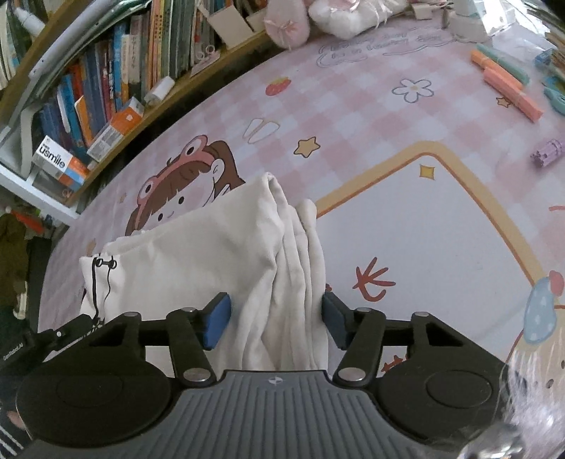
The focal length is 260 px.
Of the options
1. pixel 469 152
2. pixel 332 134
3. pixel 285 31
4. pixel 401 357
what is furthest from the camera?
pixel 285 31

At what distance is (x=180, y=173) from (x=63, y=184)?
43.2 centimetres

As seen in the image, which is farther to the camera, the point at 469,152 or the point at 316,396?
the point at 469,152

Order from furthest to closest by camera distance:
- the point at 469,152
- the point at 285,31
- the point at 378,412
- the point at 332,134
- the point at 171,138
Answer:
the point at 171,138 → the point at 285,31 → the point at 332,134 → the point at 469,152 → the point at 378,412

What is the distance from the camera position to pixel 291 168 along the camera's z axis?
0.759ft

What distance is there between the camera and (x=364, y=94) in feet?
0.76

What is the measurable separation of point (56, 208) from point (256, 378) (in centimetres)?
67.2

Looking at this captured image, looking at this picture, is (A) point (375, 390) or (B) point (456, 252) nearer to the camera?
(A) point (375, 390)

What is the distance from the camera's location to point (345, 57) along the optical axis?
275 mm

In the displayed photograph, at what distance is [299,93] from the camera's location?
11.06 inches

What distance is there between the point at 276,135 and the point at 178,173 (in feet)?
0.48

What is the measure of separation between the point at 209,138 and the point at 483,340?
35.6cm

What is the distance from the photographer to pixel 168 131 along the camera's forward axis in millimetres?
419

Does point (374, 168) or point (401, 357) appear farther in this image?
point (374, 168)

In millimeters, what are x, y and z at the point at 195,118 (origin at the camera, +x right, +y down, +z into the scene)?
(-125, -187, 384)

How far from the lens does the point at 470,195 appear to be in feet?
0.47

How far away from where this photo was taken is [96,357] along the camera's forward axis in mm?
52

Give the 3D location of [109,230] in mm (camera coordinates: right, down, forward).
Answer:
(-270, -8, 375)

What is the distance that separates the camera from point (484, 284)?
118mm

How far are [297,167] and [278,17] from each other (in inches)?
10.94

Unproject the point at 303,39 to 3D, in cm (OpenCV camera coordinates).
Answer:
(4.6, -29.9, 32.0)

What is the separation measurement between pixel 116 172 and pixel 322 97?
0.53 m

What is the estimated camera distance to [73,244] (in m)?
0.46
